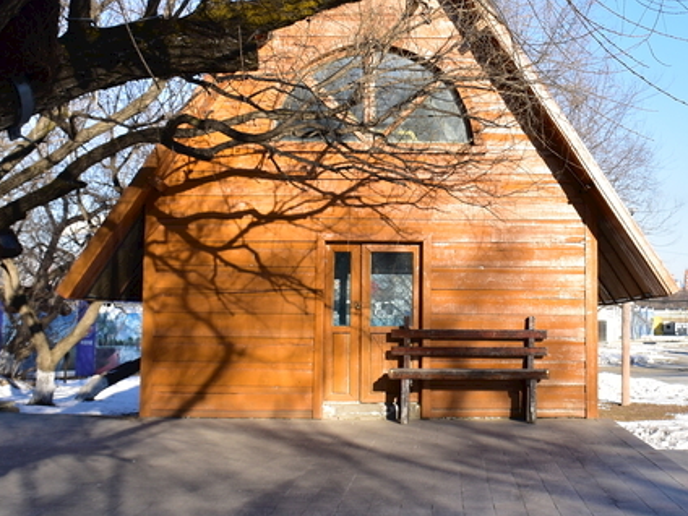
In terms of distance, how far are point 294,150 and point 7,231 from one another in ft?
13.4

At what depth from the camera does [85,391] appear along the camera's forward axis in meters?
19.9

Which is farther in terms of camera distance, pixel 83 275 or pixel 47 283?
pixel 47 283

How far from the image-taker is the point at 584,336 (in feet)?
42.6

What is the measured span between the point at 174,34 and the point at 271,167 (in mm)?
7687

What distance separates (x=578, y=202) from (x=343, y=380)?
3474mm

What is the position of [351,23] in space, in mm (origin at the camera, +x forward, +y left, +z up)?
(12464, -82, 2633)

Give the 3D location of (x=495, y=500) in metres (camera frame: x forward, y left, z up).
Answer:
(8.46, -1.14, -1.80)

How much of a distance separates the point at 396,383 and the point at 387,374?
0.30 metres

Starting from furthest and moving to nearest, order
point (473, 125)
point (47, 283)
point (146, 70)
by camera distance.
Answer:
1. point (47, 283)
2. point (473, 125)
3. point (146, 70)

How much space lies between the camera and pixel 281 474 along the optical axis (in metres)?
9.65

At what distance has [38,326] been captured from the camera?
18.5 m

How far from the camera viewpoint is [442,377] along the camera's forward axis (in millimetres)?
12714

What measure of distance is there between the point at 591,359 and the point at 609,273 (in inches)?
82.0

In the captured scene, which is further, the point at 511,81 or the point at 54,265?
the point at 54,265

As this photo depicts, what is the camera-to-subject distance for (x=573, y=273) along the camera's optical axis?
510 inches

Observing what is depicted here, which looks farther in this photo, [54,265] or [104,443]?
[54,265]

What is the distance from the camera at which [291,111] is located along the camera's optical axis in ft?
34.9

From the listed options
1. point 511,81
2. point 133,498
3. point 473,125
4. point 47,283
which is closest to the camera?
point 133,498

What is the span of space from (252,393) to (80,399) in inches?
257

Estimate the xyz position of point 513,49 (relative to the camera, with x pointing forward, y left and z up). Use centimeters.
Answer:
(972, -150, 185)

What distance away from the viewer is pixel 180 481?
9.38 m

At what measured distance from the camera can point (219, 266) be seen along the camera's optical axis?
43.7 ft
